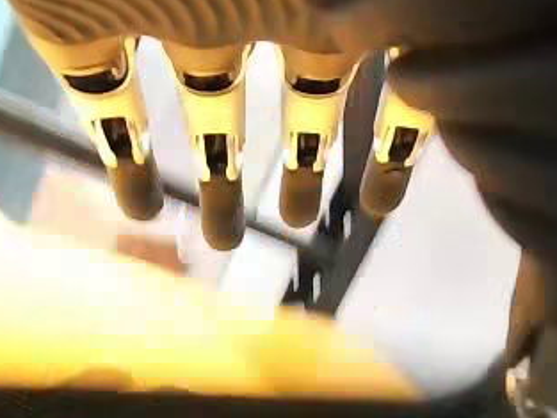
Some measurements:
(1) How far away does the spot at pixel (114, 342) sit from the point where this was shot in inches? Format: JSON
Solution: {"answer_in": 4.9}
(2) Please determine how far apart the spot at pixel (54, 296) and the spot at pixel (239, 13) are. Use inches. Format: JSON
Solution: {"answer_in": 3.3}
(3) which one closer to camera, the spot at pixel (460, 148) or the spot at pixel (54, 296)? Format: JSON
Solution: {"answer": "spot at pixel (460, 148)"}
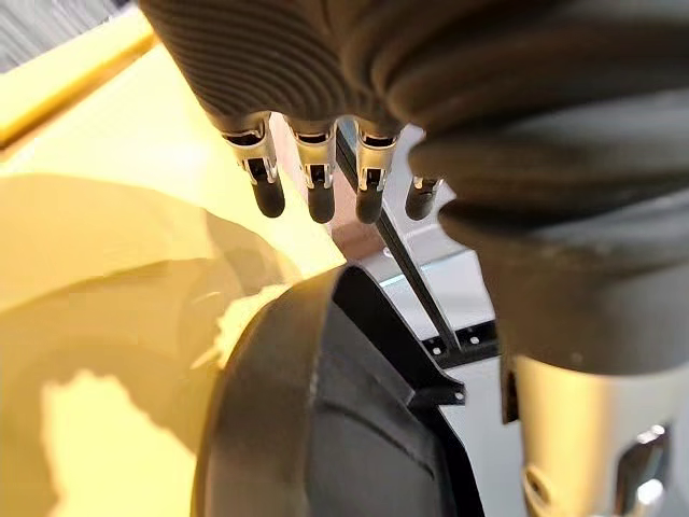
(4) How far away does the spot at pixel (14, 498) sit from the point where this was shot in inches? Format: JSON
Solution: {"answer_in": 2.4}
(5) Please determine how far apart the spot at pixel (14, 498) and the spot at pixel (528, 371) are. Use inches. Format: JSON
Solution: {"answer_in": 4.0}
(6) which one closer to camera, the spot at pixel (67, 319) or the spot at pixel (587, 192)? Format: JSON
Solution: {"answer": "spot at pixel (587, 192)"}
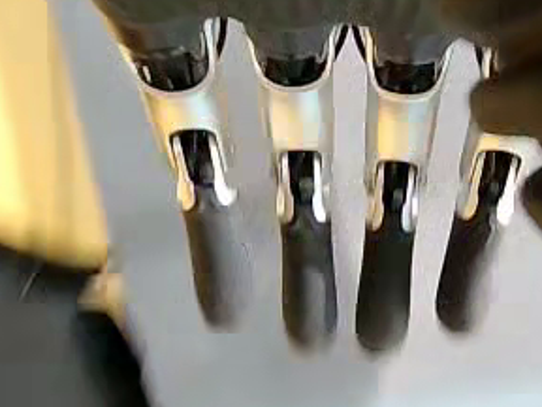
(7) How far away does the spot at pixel (332, 38) sit from the point where this was shot in inches? Format: JSON
Solution: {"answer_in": 4.3}
(8) Please determine how far apart the spot at pixel (175, 157) and the spot at pixel (463, 232) are. Use inches. Format: JSON
Solution: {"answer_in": 3.0}
(9) which one closer to camera, the spot at pixel (164, 23) or the spot at pixel (475, 195)? Format: JSON
Solution: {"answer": "spot at pixel (164, 23)"}
